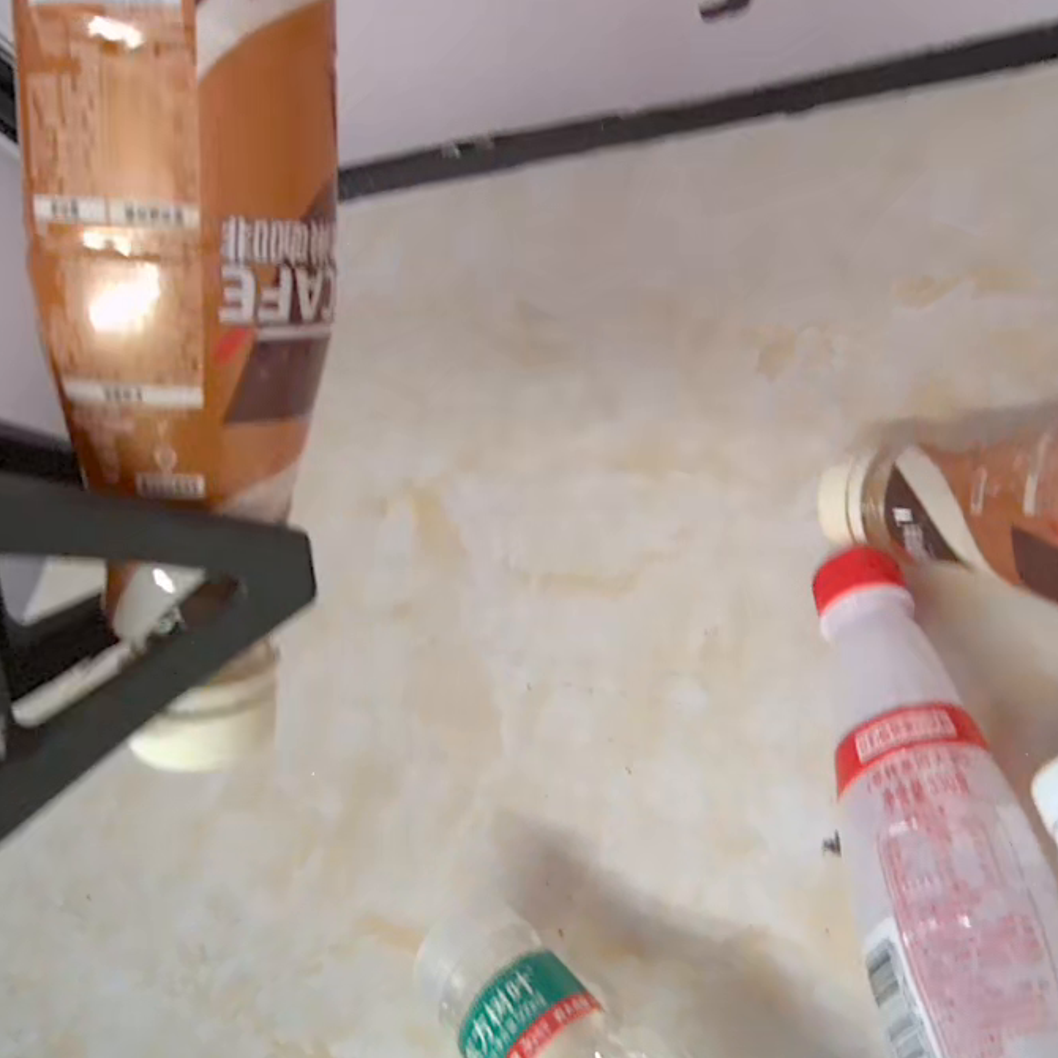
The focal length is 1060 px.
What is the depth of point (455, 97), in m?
0.601
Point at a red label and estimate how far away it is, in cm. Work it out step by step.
Pixel: (916, 727)
Edges: (836, 762), (973, 718)
Size in pixels = √((973 - 836)² + (762 - 718)²) = 144 px
Actual size ≈ 4.0 cm
Depth = focal length · actual size / size in pixels = 1060 · 4.0 / 144 = 29.4 cm
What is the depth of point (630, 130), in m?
0.552
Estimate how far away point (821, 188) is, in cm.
45.3
